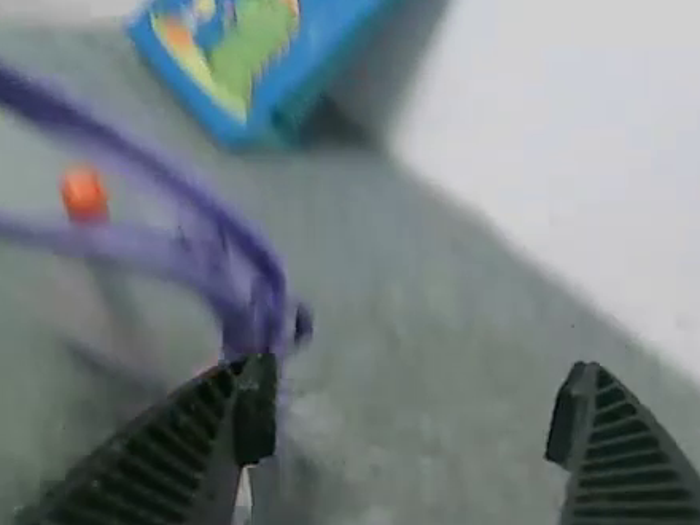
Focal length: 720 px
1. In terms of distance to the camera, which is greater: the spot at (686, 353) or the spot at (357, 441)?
The spot at (686, 353).
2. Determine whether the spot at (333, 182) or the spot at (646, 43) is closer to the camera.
The spot at (646, 43).
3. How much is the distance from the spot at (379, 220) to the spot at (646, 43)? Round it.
21 cm.
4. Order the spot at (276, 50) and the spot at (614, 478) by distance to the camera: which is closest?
The spot at (614, 478).
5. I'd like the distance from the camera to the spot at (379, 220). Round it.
52 cm.
